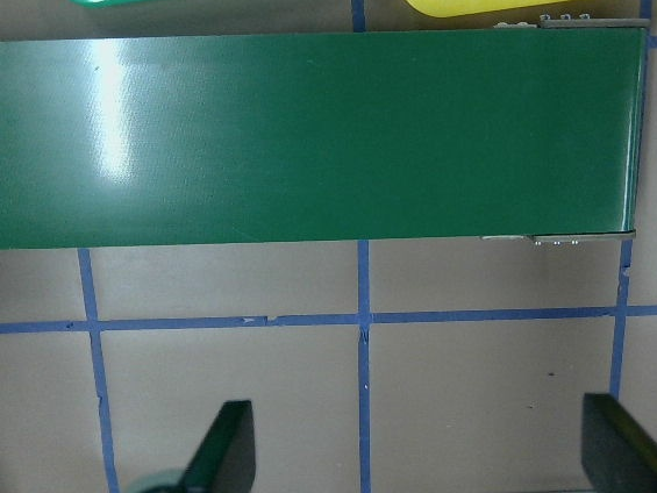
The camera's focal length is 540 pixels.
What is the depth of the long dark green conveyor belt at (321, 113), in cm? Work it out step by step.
Real size ≈ 14.6 cm
Endpoints: (320, 35), (325, 238)
Size in the image = √((325 - 320)² + (238 - 35)²) = 203 px
Distance from the camera = focal length · real size / size in the image = 540 · 14.6 / 203 = 38.8 cm
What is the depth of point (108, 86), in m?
0.382
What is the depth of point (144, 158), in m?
0.392
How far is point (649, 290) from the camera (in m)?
0.497
